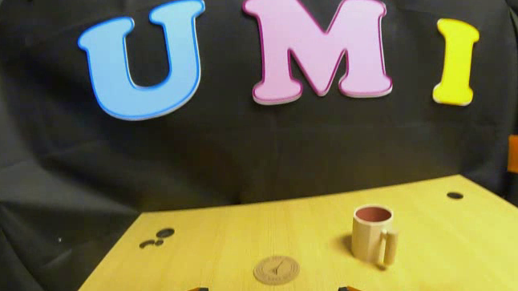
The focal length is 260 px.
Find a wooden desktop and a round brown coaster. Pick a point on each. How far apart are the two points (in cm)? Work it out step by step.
Wooden desktop: pixel (485, 269), depth: about 33.7 cm
Round brown coaster: pixel (277, 271), depth: about 45.0 cm
Gap in the image plane: about 39.2 cm
Depth gap = 45.0 - 33.7 = 11.3 cm
Total distance = sqrt(gap in the image plane^2 + depth gap^2) = sqrt(39.2^2 + 11.3^2) = 40.8 cm
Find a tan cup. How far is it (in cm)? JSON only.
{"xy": [374, 233], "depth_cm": 42.4}
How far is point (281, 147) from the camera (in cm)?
64.3
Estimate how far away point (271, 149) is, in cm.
64.4
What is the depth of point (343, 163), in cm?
67.7
